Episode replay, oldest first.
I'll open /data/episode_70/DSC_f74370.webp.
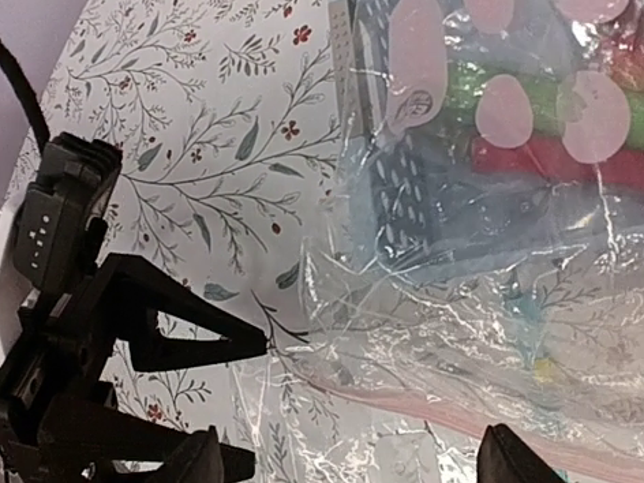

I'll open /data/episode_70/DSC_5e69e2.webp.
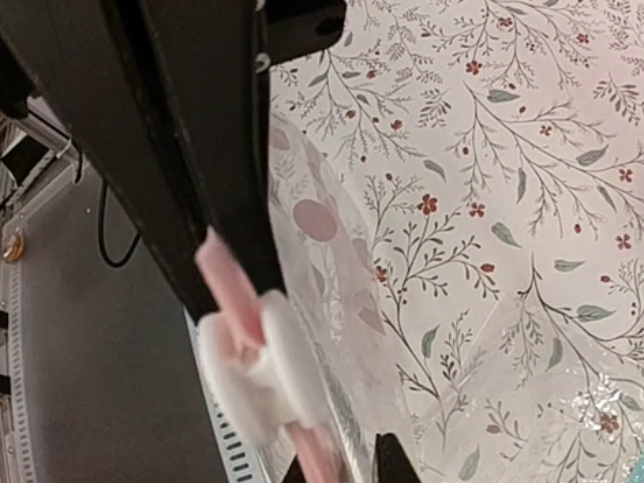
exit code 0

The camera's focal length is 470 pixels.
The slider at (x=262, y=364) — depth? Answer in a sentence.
It's 2.7 in away.
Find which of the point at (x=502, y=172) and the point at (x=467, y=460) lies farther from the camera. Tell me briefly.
Farther: the point at (x=502, y=172)
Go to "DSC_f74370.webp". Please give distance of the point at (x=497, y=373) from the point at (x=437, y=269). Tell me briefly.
Around 3.8 in.
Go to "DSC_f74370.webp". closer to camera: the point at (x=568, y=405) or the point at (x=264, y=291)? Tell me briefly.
Looks like the point at (x=568, y=405).
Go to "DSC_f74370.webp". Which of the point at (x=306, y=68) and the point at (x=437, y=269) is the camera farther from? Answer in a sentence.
The point at (x=306, y=68) is more distant.
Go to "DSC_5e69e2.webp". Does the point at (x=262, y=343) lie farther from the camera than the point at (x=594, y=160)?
no
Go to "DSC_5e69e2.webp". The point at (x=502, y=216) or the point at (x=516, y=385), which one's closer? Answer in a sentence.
That's the point at (x=516, y=385).
